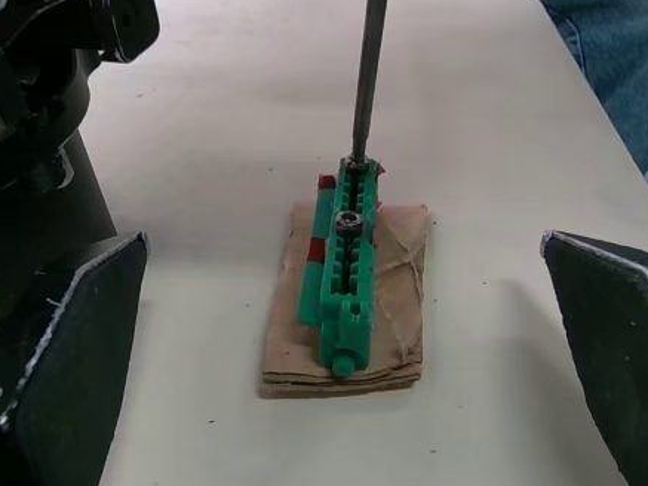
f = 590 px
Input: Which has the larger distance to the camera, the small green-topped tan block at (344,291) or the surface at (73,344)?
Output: the small green-topped tan block at (344,291)
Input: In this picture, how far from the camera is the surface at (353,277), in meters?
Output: 0.098 m
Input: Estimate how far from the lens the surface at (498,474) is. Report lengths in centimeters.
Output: 8.8 cm
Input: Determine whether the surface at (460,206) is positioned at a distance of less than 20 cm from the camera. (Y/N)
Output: Y
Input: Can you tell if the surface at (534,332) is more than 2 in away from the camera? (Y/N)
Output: Y
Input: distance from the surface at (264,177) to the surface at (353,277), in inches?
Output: 1.9 in
